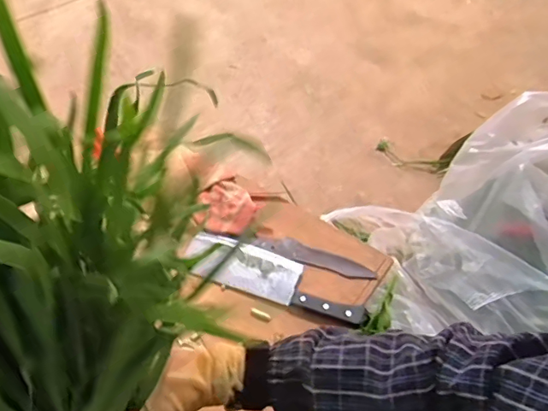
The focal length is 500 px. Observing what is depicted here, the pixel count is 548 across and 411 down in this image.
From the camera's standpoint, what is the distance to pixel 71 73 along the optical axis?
5.504 feet

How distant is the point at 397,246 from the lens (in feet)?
3.42

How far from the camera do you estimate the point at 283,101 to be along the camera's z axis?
1496 millimetres

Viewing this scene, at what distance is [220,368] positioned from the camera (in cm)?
42.1

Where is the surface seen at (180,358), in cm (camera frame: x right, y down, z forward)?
(-8.1, 13.4, 42.9)

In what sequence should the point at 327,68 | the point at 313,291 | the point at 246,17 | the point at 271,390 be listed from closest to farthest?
1. the point at 271,390
2. the point at 313,291
3. the point at 327,68
4. the point at 246,17

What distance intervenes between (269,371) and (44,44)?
5.519 ft

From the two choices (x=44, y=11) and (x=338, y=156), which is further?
(x=44, y=11)

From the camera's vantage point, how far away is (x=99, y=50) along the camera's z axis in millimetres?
210

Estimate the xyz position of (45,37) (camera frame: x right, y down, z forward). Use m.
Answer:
(-0.795, -0.585, 1.763)

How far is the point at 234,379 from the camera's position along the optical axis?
0.42 meters

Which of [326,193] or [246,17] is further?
[246,17]

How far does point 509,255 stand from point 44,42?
5.301 feet

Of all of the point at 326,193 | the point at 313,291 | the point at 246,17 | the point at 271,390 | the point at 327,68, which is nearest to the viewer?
the point at 271,390

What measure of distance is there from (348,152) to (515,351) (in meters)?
1.05

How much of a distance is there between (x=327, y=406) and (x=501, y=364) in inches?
5.58

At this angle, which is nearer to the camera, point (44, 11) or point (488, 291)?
point (488, 291)

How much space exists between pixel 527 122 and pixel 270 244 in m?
0.63

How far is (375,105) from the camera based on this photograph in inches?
61.25

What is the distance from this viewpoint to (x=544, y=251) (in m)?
0.91

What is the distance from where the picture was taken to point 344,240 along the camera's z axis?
0.73 metres

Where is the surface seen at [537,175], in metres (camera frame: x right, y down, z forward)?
(0.530, -0.059, 1.013)

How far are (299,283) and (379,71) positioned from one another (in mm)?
1100
